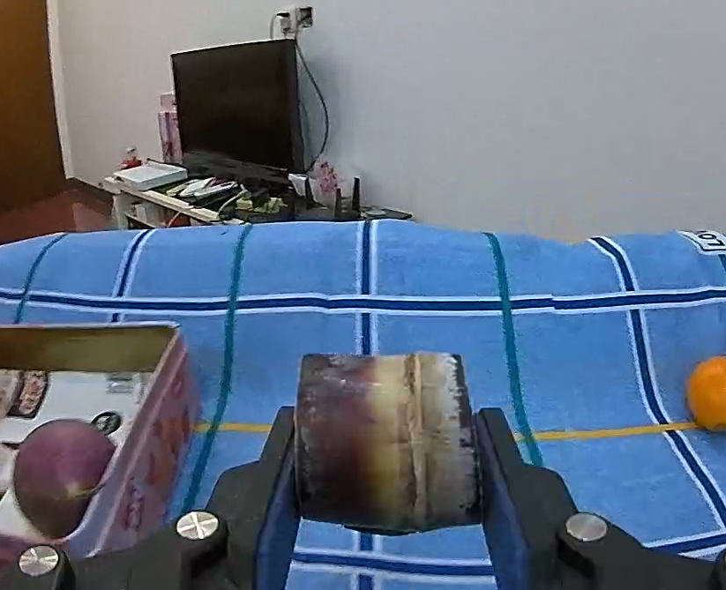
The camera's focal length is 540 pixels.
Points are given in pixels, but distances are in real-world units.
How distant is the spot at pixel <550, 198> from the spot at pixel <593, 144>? ~18.8 cm
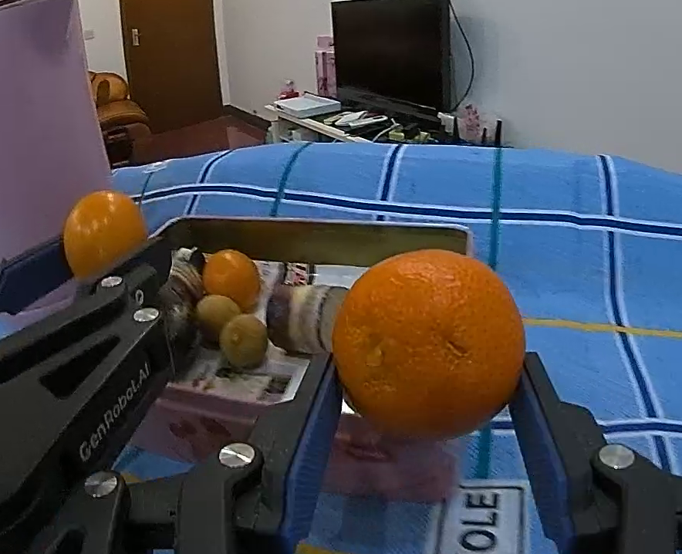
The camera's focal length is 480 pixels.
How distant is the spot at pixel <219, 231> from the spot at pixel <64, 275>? ~15.0 cm
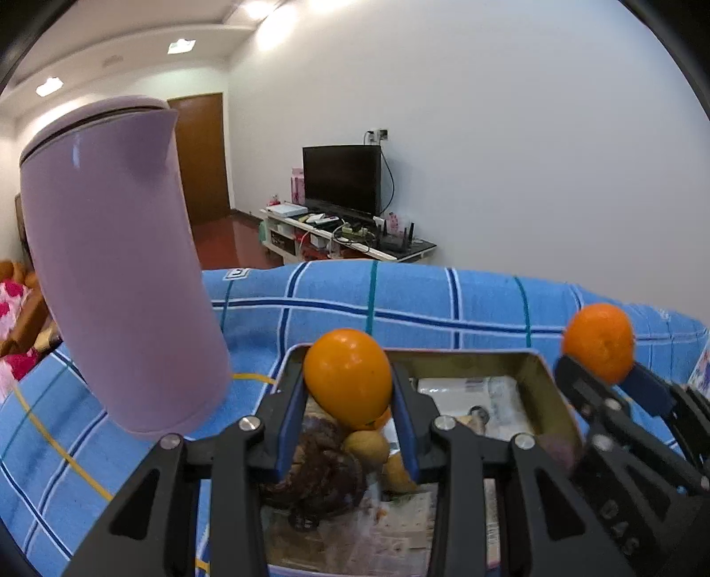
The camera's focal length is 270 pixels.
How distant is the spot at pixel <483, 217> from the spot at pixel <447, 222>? ~22.0 cm
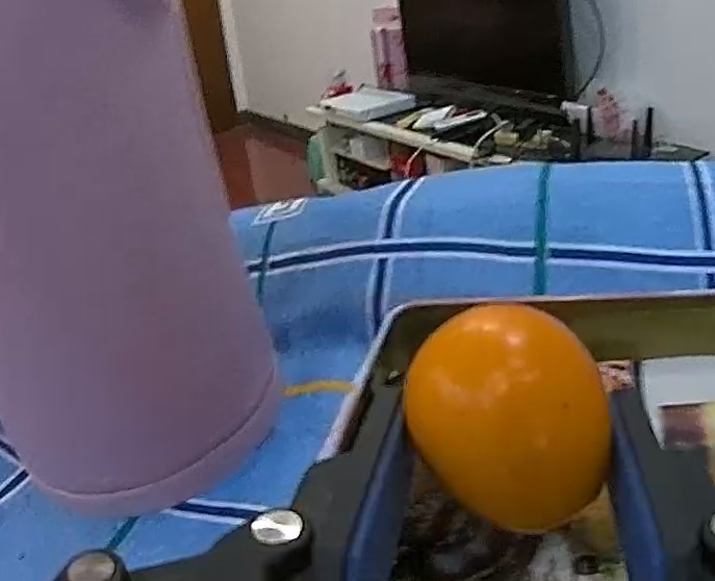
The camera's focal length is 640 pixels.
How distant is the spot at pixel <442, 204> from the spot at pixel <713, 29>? ~133.6 cm
